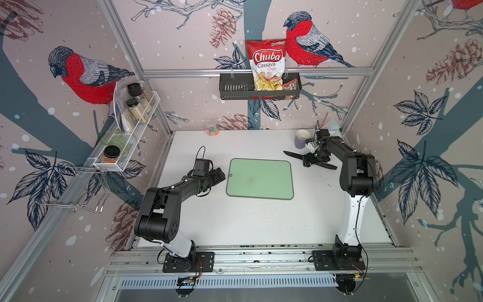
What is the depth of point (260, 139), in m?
1.183
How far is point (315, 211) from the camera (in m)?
0.872
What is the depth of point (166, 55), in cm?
90.4
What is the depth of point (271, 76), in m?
0.864
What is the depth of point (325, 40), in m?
0.864
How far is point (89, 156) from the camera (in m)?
0.646
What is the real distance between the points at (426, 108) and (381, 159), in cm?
33.2
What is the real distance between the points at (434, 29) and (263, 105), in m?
0.776
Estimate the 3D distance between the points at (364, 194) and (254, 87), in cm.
64.1
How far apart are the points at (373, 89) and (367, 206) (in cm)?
69.4
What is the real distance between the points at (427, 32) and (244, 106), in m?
0.853
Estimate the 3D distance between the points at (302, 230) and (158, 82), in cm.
105.1
